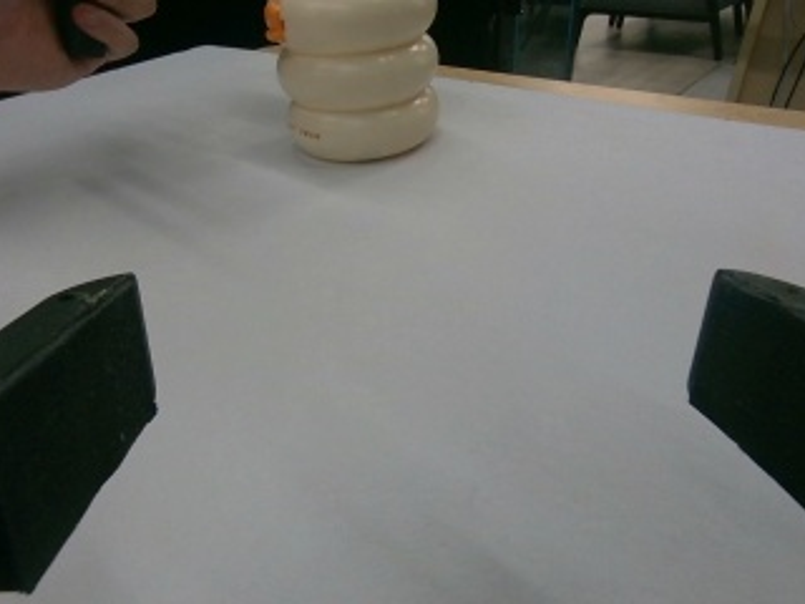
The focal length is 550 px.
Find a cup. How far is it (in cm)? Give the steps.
Position in the image: (358, 76)
Endpoints: (280, 81), (431, 81)
Size in the image = 431 − 280 = 151 px
True size ≈ 9.3 cm
Distance from the camera = focal length × true size ÷ size in the image = 550 × 9.3 ÷ 151 = 33.9 cm
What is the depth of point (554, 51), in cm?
190.5
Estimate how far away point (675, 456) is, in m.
0.157
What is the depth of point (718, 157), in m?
0.311
